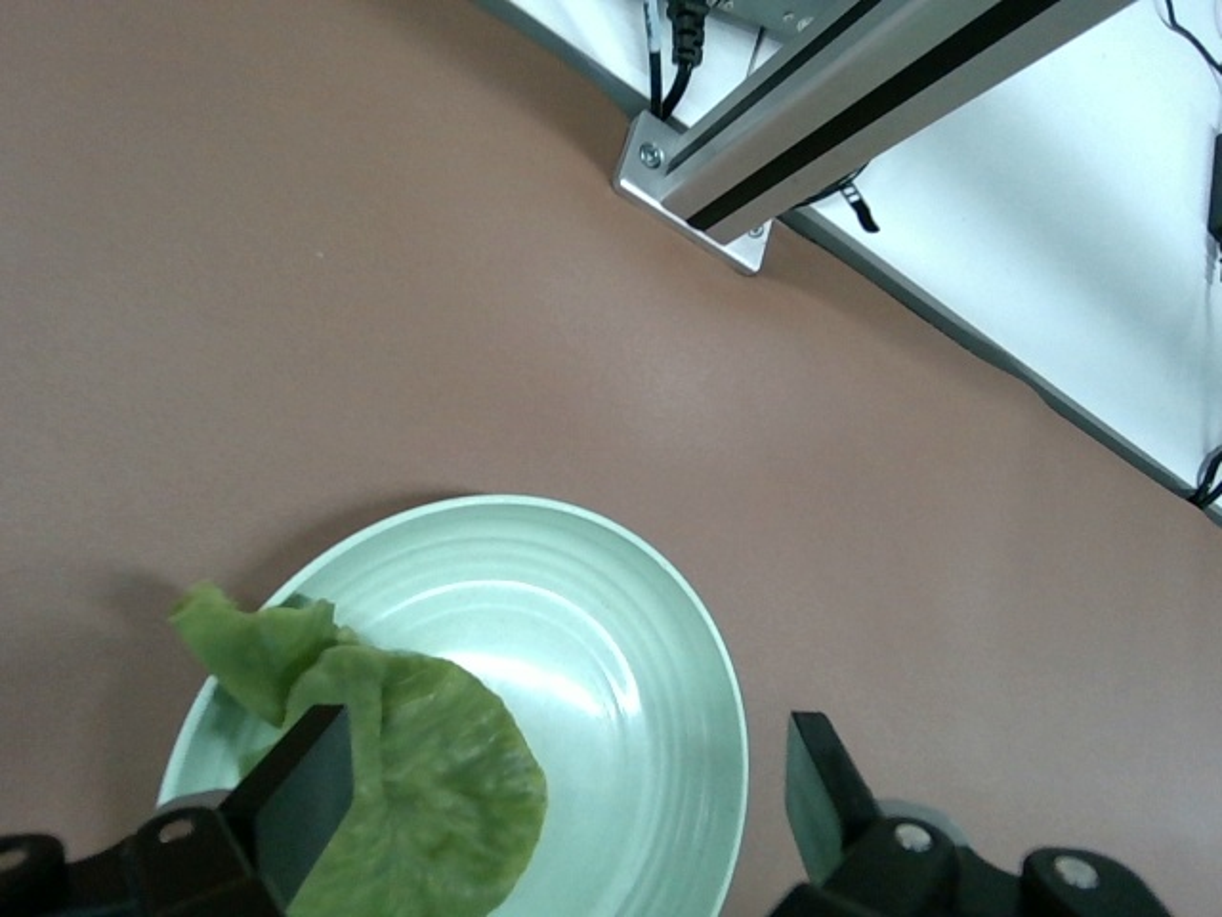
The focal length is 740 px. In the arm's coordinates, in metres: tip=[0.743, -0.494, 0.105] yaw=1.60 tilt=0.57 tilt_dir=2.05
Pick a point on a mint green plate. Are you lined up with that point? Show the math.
Mint green plate: at (527, 591)
Where the gripper would land: (446, 694)
Gap right in the picture ≈ 0.031 m
Gap up in the picture ≈ 0.033 m
Picture right, in the arm's axes = (cos(yaw), sin(yaw)) = (cos(1.60), sin(1.60)) = (-0.029, 1.000)
Picture up, in the arm's axes = (-sin(yaw), cos(yaw)) = (-1.000, -0.029)
Move = gap right × picture right + gap up × picture up = 0.031 × (-0.029, 1.000) + 0.033 × (-1.000, -0.029) = (-0.034, 0.030) m
Target = tip + move = (0.743, -0.494) + (-0.034, 0.030) = (0.709, -0.464) m
Length of the move = √((-0.034)² + 0.030²) = 0.045 m
Lined up (within 0.02 m)? 0.045 ≥ 0.02, so no
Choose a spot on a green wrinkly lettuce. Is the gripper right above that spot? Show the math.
Green wrinkly lettuce: at (434, 839)
Where the gripper would land: (446, 694)
Gap right in the picture ≈ -0.002 m
Gap up in the picture ≈ -0.046 m
Picture right, in the arm's axes = (cos(yaw), sin(yaw)) = (cos(1.60), sin(1.60)) = (-0.029, 1.000)
Picture up, in the arm's axes = (-sin(yaw), cos(yaw)) = (-1.000, -0.029)
Move = gap right × picture right + gap up × picture up = -0.002 × (-0.029, 1.000) + (-0.046) × (-1.000, -0.029) = (0.046, -0.001) m
Target = tip + move = (0.743, -0.494) + (0.046, -0.001) = (0.789, -0.495) m
Length of the move = √(0.046² + (-0.001)²) = 0.046 m
Lined up (within 0.02 m)? 0.046 ≥ 0.02, so no
